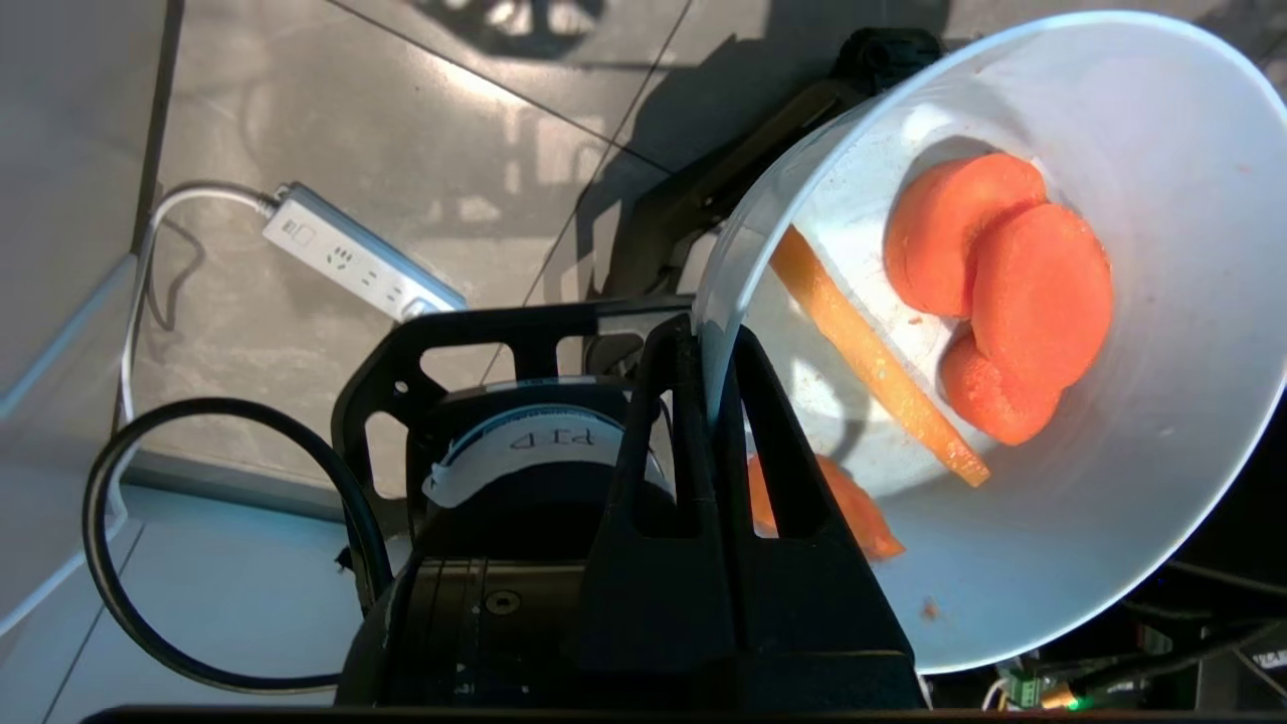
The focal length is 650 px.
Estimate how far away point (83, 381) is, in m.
0.538
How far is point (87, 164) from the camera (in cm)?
42.0
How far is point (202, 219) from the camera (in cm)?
63.5
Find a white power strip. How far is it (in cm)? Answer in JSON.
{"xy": [310, 227], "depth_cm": 62.8}
